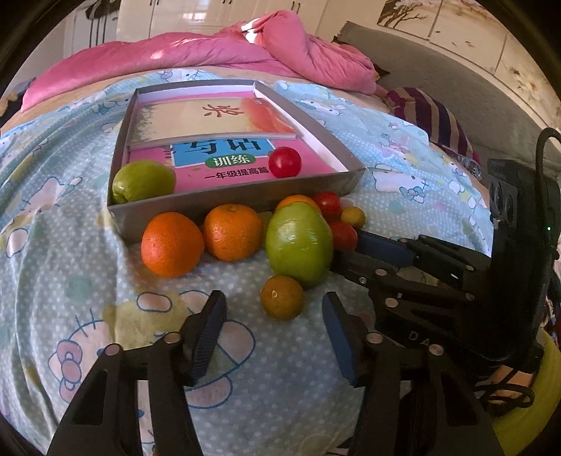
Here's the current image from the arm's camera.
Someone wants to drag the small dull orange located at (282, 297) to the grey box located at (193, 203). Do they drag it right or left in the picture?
left
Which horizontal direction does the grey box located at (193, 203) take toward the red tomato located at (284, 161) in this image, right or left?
right
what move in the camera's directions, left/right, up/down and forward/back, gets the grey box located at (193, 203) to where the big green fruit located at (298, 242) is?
right by 6.6 cm; down by 2.5 cm; back by 1.0 cm
